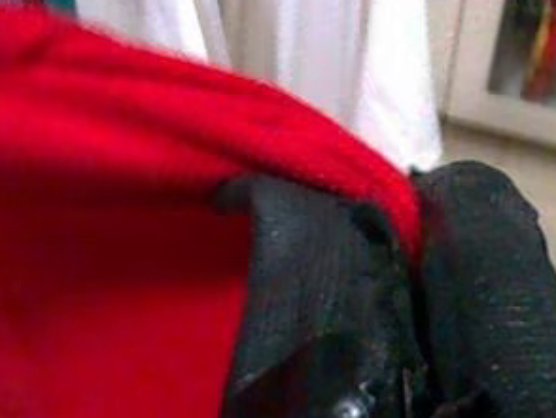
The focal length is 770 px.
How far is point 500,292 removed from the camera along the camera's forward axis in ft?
0.218

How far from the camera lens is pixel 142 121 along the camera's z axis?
0.288ft

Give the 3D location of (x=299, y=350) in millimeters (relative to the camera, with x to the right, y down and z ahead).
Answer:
(2, 11, 63)

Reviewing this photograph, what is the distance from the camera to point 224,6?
1.913 ft

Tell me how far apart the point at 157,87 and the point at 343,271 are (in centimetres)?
3.3

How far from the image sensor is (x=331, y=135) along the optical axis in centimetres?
8.5

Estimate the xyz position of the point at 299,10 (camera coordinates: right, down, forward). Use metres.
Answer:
(0.014, -0.136, 0.511)

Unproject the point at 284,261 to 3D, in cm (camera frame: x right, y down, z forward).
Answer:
(0.1, 0.5, 7.1)

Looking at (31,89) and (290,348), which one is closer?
(290,348)

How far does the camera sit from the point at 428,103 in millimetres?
491

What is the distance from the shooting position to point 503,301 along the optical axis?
0.065 metres

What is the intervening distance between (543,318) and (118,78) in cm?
5.3

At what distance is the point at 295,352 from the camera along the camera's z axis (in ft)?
0.206

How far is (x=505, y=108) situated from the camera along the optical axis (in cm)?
120.5

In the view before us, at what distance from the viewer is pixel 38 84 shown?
8.9cm

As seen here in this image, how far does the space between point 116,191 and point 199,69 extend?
0.059 ft
